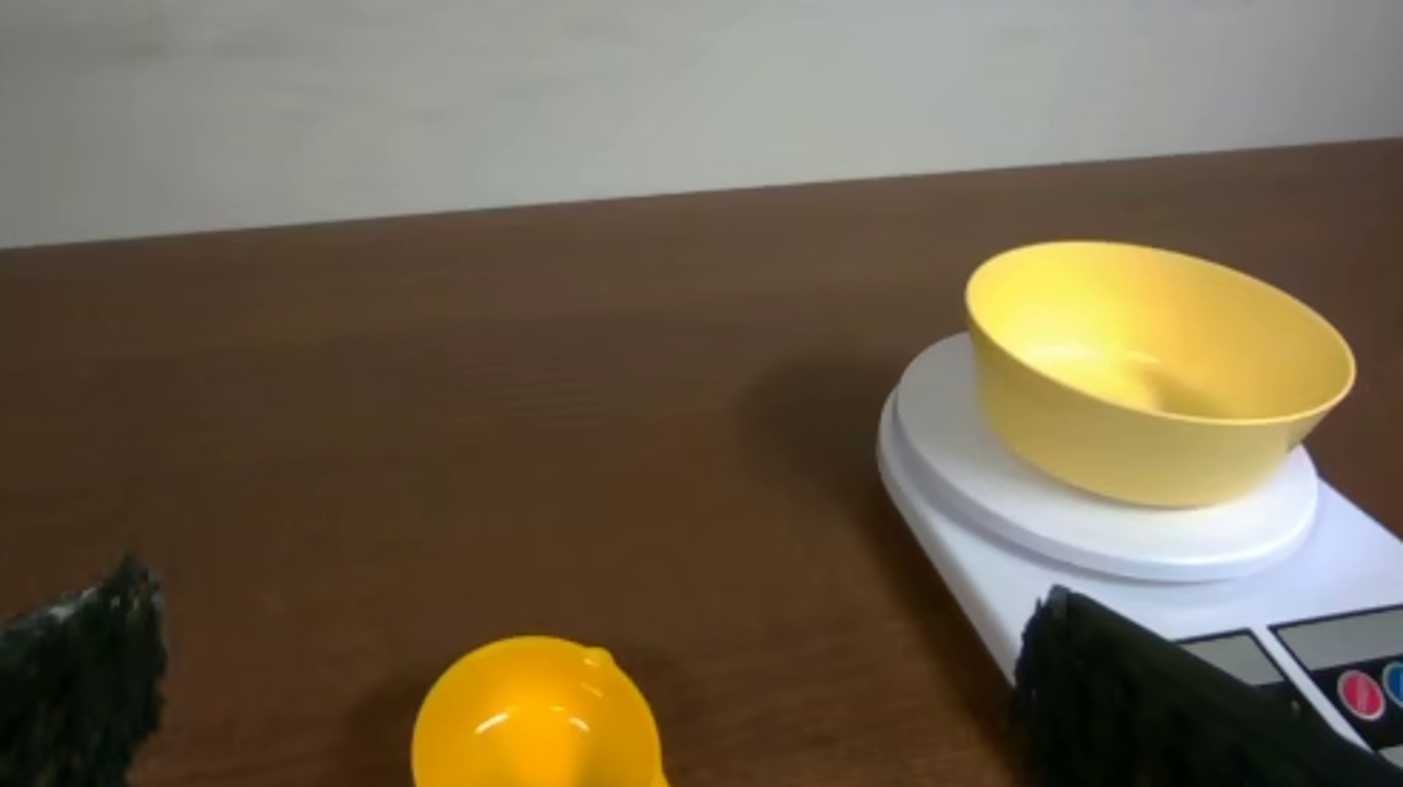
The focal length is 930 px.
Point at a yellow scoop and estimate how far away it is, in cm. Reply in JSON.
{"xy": [537, 745], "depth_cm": 25.9}
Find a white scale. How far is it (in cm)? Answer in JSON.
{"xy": [1273, 580], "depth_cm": 29.6}
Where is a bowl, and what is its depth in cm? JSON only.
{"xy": [1164, 372], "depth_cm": 36.2}
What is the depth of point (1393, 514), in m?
0.356
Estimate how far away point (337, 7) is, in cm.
55.4
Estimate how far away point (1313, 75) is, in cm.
68.1
